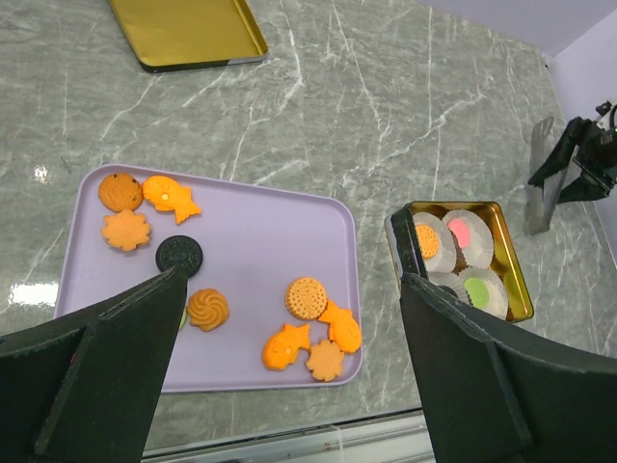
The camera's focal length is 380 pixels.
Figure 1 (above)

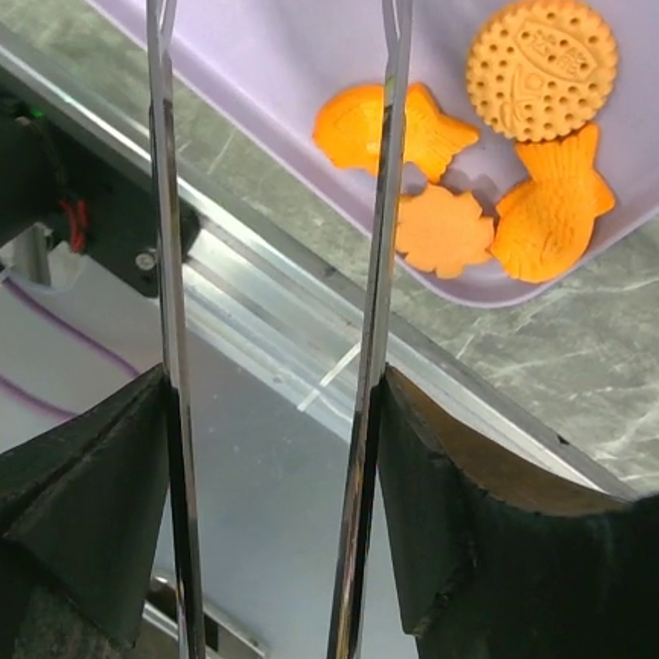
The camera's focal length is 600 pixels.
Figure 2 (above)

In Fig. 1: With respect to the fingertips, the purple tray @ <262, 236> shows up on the left side of the frame.
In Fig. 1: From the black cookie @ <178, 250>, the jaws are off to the right as seen in the photo.
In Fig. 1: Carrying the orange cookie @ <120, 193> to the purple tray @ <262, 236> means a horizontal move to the right in the frame.
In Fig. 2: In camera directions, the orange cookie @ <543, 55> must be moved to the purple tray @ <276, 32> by 9.0 centimetres left, 2.5 centimetres up and 3.9 centimetres forward.
